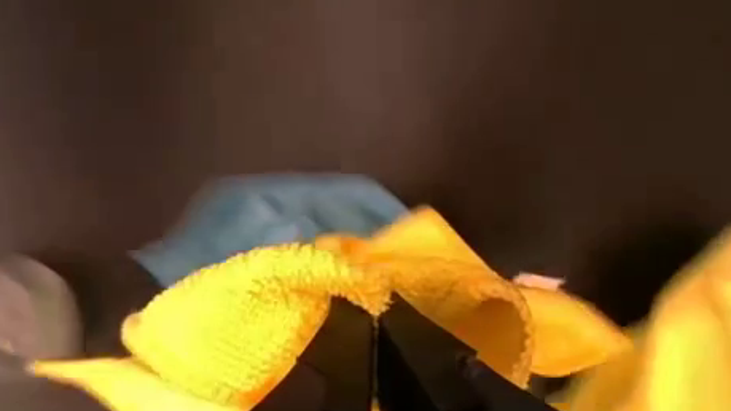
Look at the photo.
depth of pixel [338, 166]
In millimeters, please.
287mm
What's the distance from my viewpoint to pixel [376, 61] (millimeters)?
278mm
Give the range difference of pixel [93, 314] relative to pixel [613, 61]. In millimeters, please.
59mm
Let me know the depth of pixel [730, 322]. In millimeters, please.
198mm
